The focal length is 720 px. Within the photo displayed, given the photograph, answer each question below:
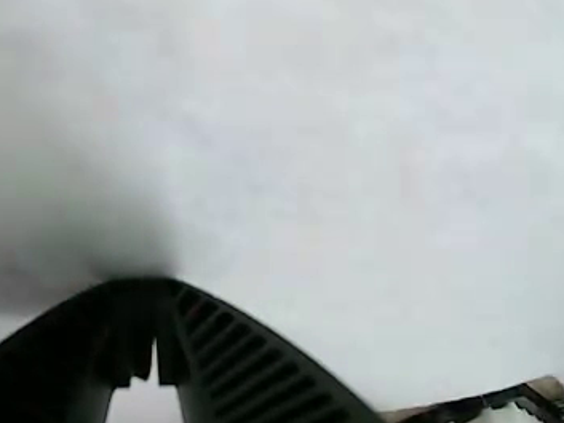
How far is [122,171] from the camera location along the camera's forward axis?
114 millimetres

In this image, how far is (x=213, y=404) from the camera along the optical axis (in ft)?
0.32

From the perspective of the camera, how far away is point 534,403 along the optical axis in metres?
0.25

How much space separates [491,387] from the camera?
0.787ft

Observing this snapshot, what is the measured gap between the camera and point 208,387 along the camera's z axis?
100 mm

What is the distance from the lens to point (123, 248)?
130 mm

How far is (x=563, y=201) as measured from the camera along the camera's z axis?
15.9 centimetres

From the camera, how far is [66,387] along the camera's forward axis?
0.10 meters
